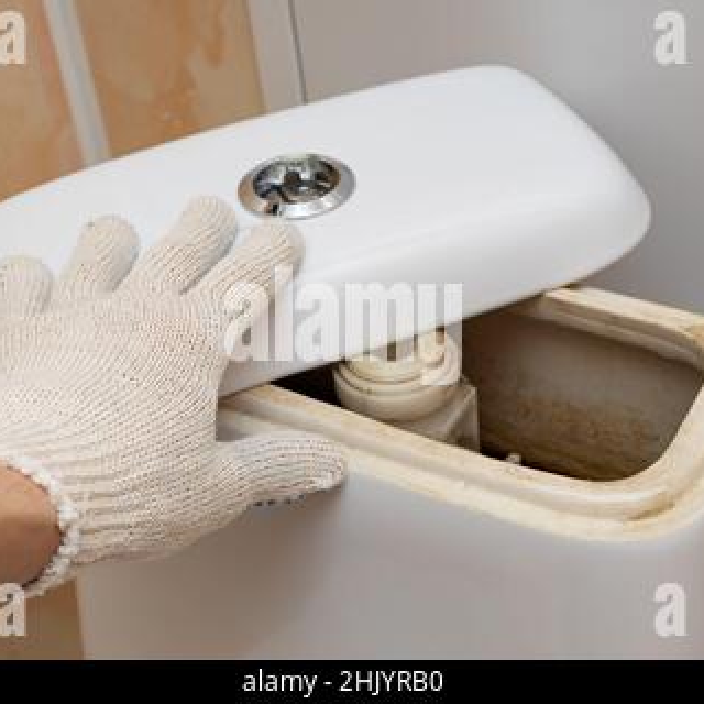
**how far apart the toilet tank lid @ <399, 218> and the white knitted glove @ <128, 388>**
Roughly 17.3cm.

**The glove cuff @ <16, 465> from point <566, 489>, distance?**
Roughly 25.4cm.

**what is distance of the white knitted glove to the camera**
Roughly 102.2cm.

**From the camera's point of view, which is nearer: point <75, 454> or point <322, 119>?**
Point <75, 454>.

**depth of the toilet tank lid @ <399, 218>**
Roughly 109.9cm.

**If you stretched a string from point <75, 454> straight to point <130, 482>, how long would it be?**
Roughly 3.0cm.

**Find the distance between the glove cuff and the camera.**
Roughly 97.7cm.

